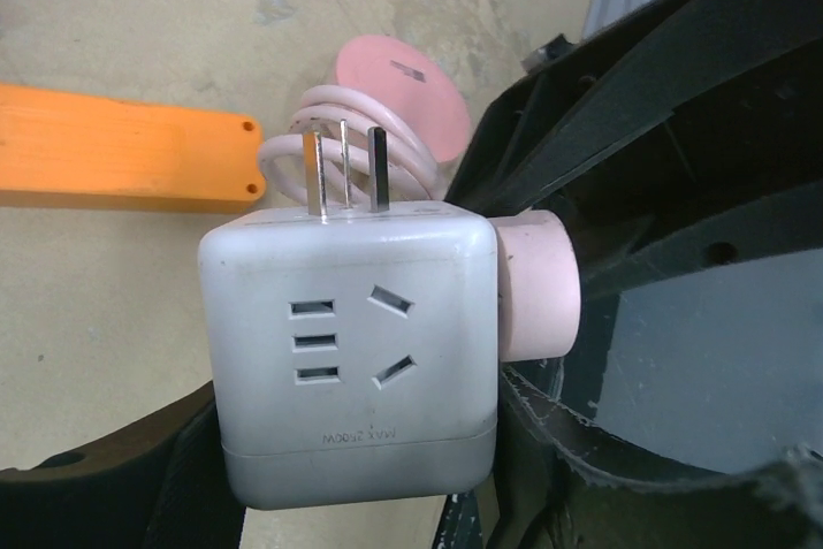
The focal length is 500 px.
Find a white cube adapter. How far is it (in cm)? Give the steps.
Pixel: (351, 292)
Opposite edges: (208, 328), (497, 302)
Apparent size = √((497 - 208)² + (328 - 302)²) = 290 px
True size ≈ 5.5 cm
Depth = focal length · true size / apparent size = 500 · 5.5 / 290 = 9.5 cm
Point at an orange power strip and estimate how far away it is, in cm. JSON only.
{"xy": [12, 145], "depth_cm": 21.9}
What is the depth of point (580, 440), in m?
0.085
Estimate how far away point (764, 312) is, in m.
0.564
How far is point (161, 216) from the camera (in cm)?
27.4
